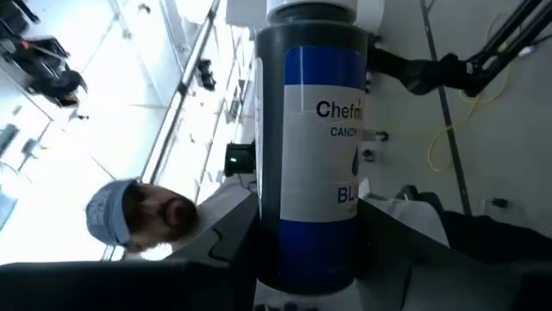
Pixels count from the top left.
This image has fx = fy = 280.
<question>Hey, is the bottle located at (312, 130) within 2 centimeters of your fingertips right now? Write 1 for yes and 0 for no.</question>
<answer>0</answer>
